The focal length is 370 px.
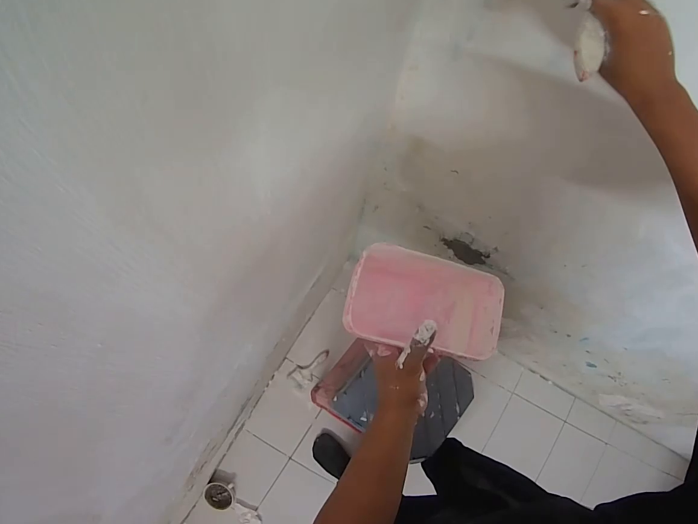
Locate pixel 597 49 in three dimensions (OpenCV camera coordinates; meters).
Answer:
(0.178, -0.154, 0.191)

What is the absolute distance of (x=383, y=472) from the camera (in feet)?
1.176

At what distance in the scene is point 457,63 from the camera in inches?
17.59

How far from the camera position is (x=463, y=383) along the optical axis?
838mm

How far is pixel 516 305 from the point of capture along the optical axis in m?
0.952

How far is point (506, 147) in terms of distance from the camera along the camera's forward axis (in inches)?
20.73

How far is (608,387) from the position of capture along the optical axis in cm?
103.4

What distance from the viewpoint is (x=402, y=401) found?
0.382 metres

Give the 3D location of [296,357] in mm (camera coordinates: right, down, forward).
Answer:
(-183, 329, 1245)

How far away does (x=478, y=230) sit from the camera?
0.760 m

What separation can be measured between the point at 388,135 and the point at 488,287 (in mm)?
357

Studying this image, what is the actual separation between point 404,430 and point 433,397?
1.545ft

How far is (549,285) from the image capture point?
76.7 cm

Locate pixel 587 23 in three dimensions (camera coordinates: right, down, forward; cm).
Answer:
(17.4, -17.7, 19.0)
